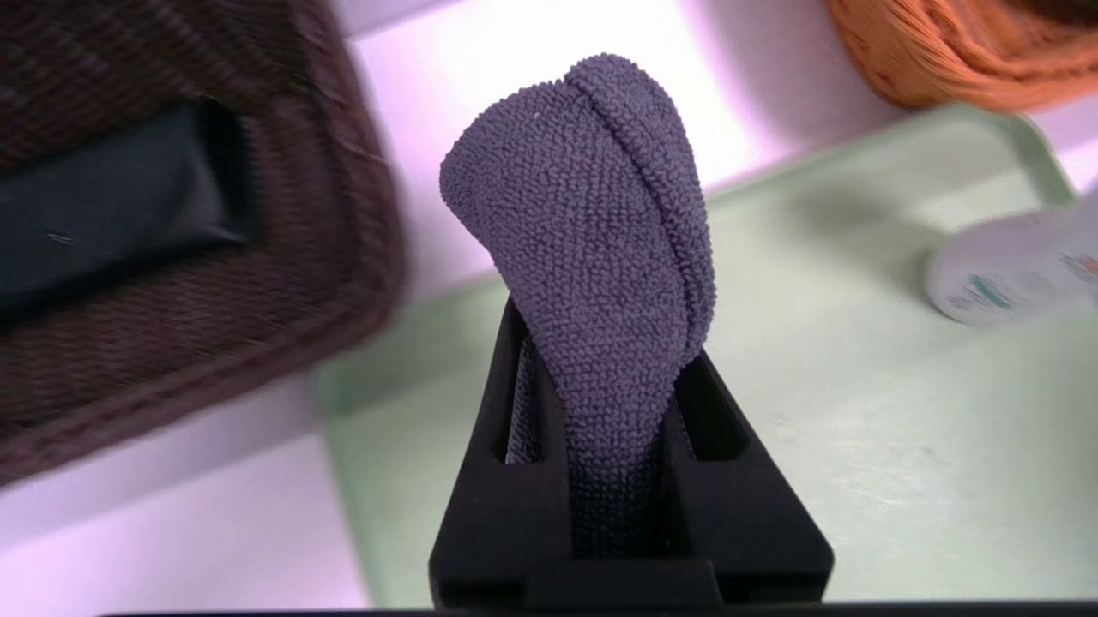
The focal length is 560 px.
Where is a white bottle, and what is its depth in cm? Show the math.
Location: (1012, 268)
Endpoints: (1005, 217), (1032, 316)
Apparent size = √((1032 − 1005)² + (316 − 217)²) = 103 px
Actual size ≈ 4.2 cm
Distance from the camera = focal length × actual size / apparent size = 560 × 4.2 / 103 = 22.8 cm
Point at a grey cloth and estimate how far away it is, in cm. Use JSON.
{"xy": [615, 262], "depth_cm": 8.4}
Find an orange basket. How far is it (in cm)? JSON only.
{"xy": [1004, 71], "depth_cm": 19.6}
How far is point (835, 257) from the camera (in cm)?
27.4
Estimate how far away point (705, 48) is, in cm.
30.2
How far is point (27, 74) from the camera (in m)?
0.252
